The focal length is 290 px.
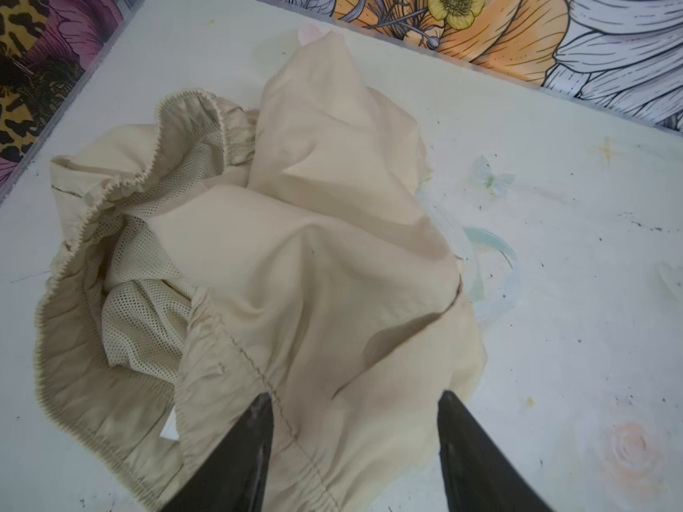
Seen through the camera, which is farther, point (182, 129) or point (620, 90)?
point (620, 90)

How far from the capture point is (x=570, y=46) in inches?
11.57

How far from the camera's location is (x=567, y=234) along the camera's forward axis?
0.268m

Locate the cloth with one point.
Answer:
(311, 266)

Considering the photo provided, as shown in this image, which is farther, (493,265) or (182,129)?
(493,265)

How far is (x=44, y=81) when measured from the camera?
0.300 metres

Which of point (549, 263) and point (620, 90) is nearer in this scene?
point (549, 263)

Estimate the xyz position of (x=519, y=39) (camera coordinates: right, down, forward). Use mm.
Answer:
(201, -227, 305)

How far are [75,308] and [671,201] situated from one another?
515 mm

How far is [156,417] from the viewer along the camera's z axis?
168 mm

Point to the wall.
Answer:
(1, 66)

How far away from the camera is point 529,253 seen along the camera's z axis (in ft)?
0.855

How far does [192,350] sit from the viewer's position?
0.140 meters

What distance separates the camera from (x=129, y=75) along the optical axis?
284 millimetres

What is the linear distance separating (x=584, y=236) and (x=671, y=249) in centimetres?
9.4

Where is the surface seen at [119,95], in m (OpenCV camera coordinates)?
(-0.207, -0.141, 0.277)

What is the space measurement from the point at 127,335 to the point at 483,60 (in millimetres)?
433

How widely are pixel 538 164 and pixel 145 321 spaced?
365mm

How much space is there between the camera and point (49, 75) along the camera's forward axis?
302 mm
